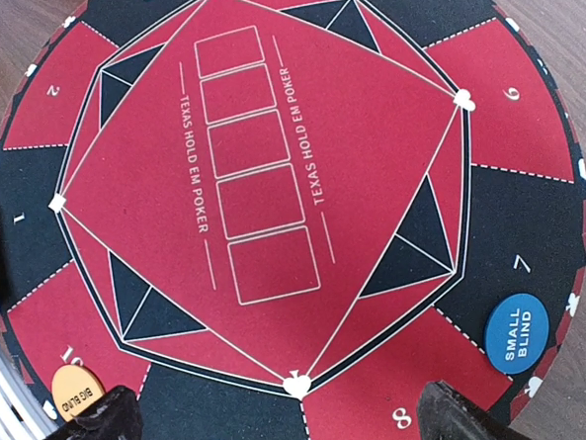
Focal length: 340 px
the round blue disc depth along approach from the jaw tips = 5.7cm.
lateral correction for the round blue disc = Right by 14.2cm.
